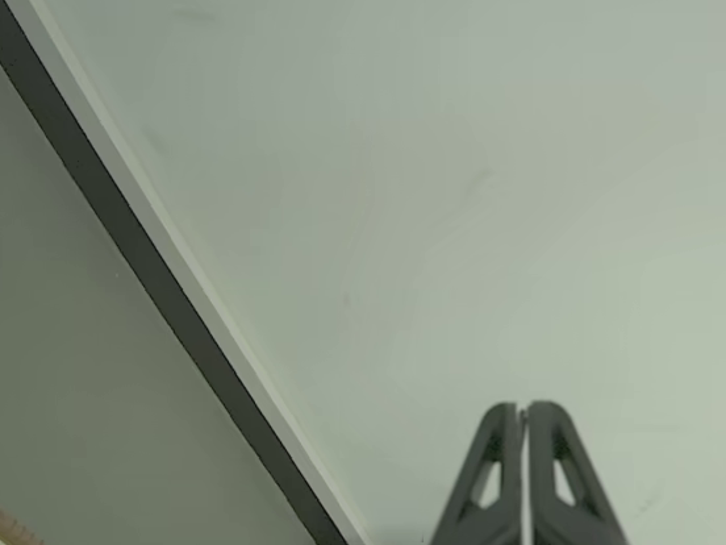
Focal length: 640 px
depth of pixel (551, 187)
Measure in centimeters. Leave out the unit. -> 58.7
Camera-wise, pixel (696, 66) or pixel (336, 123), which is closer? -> pixel (696, 66)
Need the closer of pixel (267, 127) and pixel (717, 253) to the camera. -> pixel (717, 253)
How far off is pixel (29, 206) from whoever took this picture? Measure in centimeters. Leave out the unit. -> 67.2
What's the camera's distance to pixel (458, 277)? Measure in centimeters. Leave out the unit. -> 65.1
